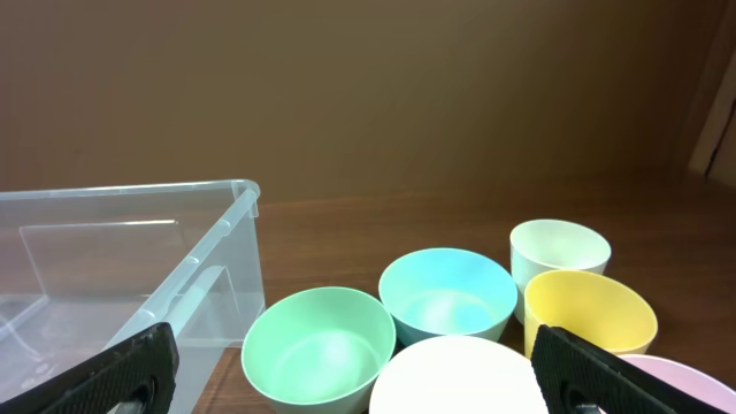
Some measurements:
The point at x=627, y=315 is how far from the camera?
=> 25.1cm
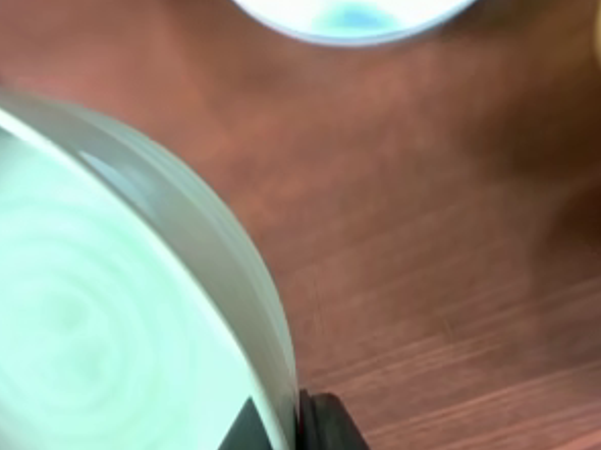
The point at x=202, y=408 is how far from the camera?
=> 12.6cm
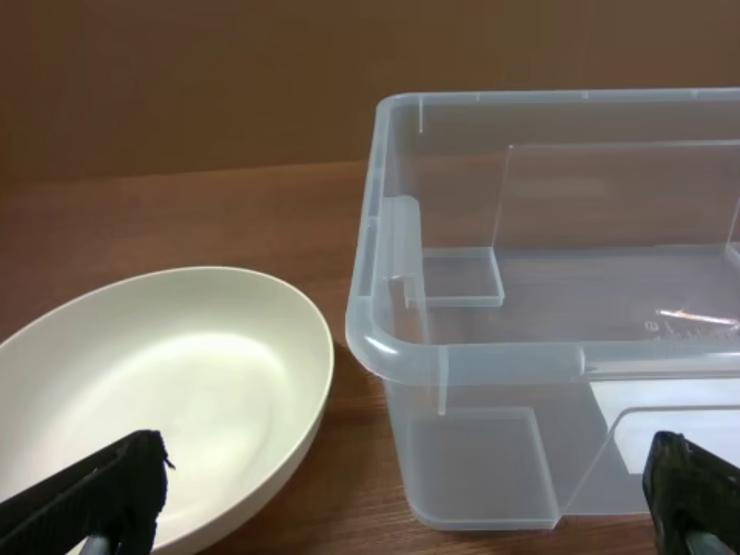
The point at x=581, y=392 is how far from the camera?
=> 16.5cm
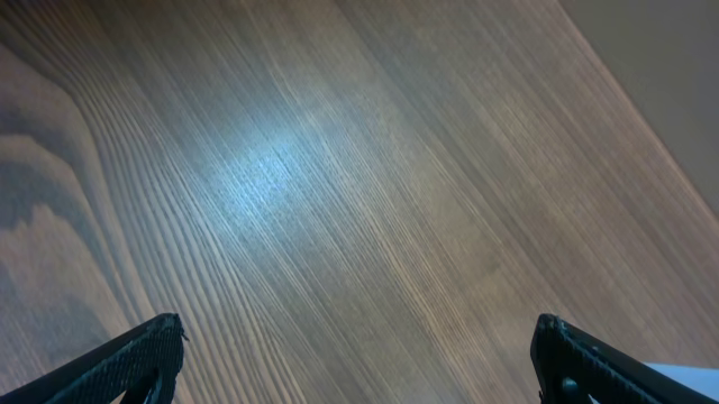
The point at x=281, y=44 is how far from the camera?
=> 38.1cm
